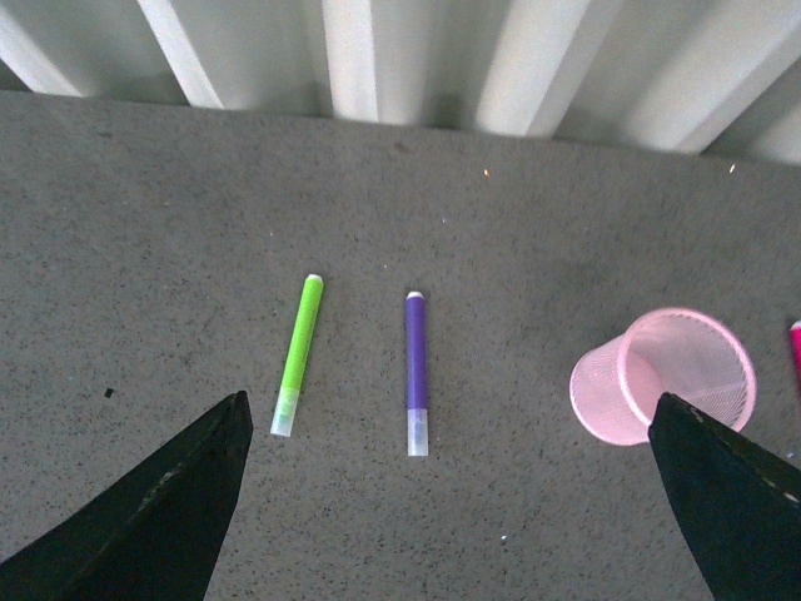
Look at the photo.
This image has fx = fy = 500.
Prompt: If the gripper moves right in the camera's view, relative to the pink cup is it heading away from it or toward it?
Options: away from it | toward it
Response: toward it

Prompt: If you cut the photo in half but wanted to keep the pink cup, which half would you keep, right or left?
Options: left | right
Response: right

